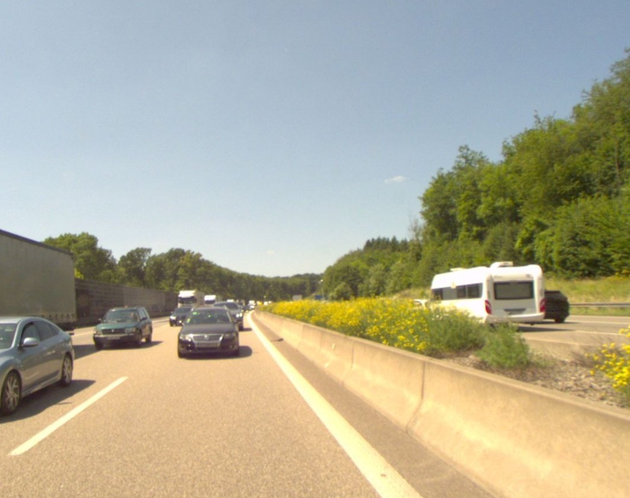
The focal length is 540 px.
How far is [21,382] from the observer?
24.7 feet

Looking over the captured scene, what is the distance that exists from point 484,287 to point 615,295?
75.0 ft

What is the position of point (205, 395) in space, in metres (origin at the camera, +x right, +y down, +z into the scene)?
(-2.06, 2.67, 9.31)

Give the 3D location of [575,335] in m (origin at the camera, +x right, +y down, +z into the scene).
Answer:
(8.77, 3.15, 20.16)

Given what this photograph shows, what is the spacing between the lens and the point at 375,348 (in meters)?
8.97

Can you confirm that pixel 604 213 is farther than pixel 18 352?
Yes

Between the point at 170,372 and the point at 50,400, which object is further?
the point at 170,372

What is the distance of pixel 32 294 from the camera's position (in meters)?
16.9

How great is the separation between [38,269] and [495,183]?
5929 cm

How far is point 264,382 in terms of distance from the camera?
10.6 m

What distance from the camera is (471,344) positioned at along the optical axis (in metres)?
8.26

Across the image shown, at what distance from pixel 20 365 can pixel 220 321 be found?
913 cm

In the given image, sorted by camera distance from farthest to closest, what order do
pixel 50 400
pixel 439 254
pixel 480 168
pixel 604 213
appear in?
pixel 439 254, pixel 480 168, pixel 604 213, pixel 50 400

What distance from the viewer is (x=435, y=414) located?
18.4ft

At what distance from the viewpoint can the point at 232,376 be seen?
1162 centimetres

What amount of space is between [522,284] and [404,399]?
13.6 m

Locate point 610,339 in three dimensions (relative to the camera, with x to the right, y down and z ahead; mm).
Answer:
(8878, 2945, 18066)

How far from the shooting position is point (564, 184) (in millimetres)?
56704

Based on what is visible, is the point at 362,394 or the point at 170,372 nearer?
the point at 362,394

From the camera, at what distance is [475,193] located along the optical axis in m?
73.6

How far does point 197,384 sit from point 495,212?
62281 millimetres

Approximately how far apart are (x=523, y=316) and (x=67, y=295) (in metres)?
16.9

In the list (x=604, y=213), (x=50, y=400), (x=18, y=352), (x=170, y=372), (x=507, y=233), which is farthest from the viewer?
(x=507, y=233)
